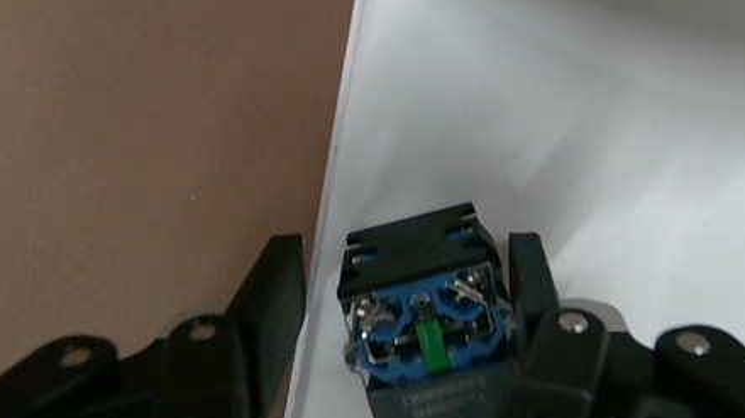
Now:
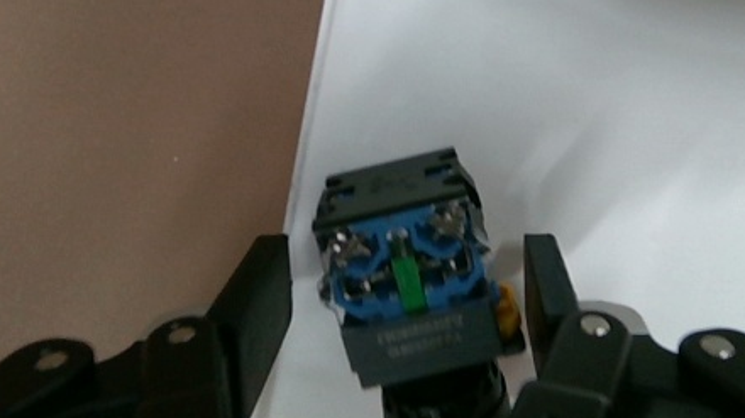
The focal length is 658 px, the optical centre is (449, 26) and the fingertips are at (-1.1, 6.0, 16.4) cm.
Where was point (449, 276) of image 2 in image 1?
[471, 338]
